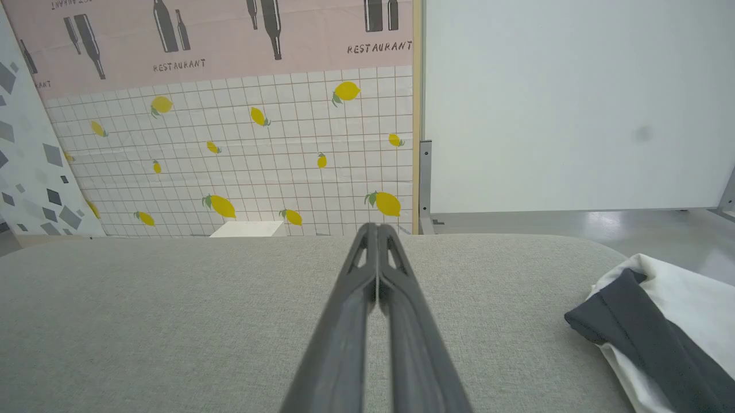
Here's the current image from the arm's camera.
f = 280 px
<question>the depth at the spot at (585, 172) (millimetres)?</question>
<answer>1026 mm</answer>
<question>Please report the distance between the lens and the spot at (447, 207). (Unit: millimetres)</question>
<answer>1146 mm</answer>
<question>Who's closer to the camera, the spot at (416, 158) or the spot at (125, 201)?</question>
<answer>The spot at (416, 158)</answer>
<question>Distance of the spot at (282, 123) from camera < 400 mm?</question>
<answer>No</answer>
<question>Estimate the true distance between the spot at (585, 172) and the spot at (600, 147). (Unit: millimetres)</question>
<answer>99 mm</answer>
